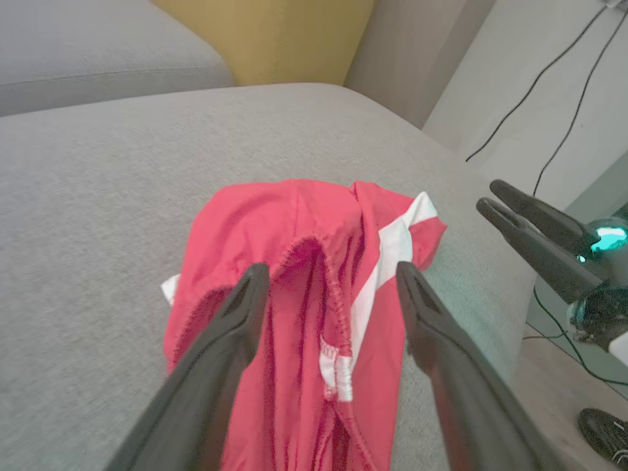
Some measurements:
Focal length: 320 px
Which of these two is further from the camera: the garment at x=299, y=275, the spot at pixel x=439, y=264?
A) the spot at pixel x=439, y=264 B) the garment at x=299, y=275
A
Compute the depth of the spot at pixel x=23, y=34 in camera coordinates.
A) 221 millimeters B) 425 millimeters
B
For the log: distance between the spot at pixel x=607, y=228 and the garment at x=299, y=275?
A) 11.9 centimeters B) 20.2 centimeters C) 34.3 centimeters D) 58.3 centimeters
B
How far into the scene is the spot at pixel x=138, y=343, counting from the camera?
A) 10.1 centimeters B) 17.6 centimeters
B
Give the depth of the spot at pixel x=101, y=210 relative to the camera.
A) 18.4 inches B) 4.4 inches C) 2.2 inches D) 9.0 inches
D
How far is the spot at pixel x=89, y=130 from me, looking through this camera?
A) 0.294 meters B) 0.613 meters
A
